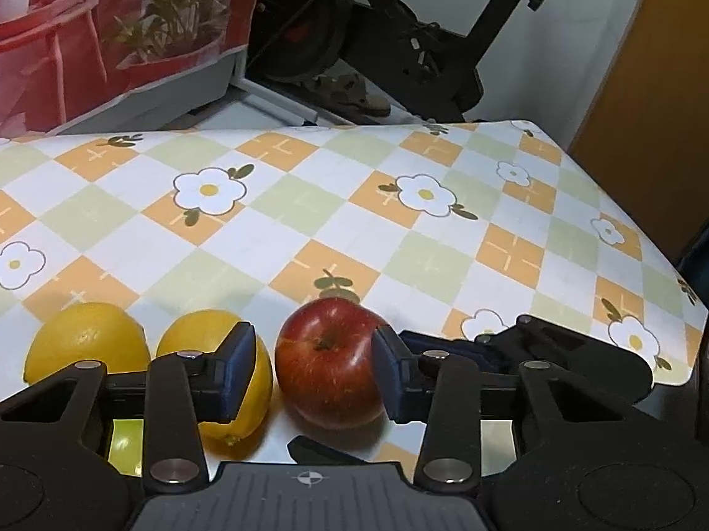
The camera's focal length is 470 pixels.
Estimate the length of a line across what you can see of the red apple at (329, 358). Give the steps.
True size ≈ 6.3 cm
Edges: (327, 428), (331, 297)
Apparent size = √((331 − 327)² + (428 − 297)²) = 131 px
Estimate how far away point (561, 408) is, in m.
0.082
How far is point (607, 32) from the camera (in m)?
1.021
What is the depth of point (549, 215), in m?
0.402
